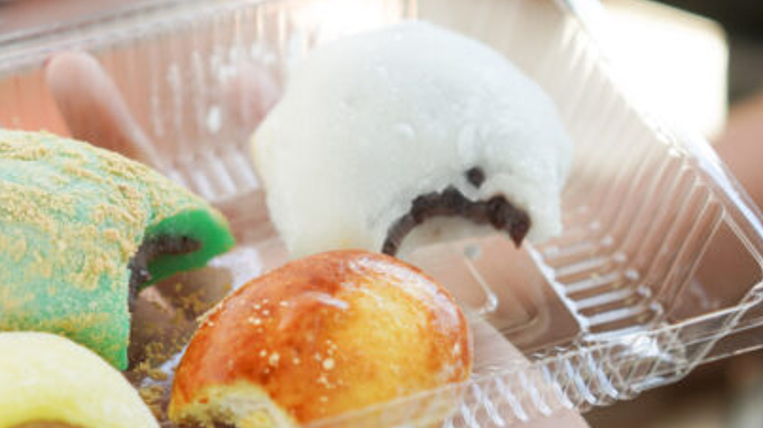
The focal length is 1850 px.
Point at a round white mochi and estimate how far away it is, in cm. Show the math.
Position in the image: (406, 139)
Edge pixels: (254, 154), (561, 124)
Size in the image = √((561 − 254)² + (154 − 124)²) = 308 px
Real size ≈ 6.1 cm
Depth = focal length × real size ÷ size in the image = 1850 × 6.1 ÷ 308 = 36.6 cm
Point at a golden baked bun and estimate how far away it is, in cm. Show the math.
Position in the image: (328, 360)
Edge pixels: (177, 383), (468, 338)
Size in the image = √((468 − 177)² + (383 − 338)²) = 294 px
Real size ≈ 5.1 cm
Depth = focal length × real size ÷ size in the image = 1850 × 5.1 ÷ 294 = 32.1 cm
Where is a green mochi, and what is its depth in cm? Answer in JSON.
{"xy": [17, 237], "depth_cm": 33.9}
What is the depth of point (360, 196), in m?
0.359
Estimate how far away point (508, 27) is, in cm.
42.5
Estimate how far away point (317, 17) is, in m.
0.426
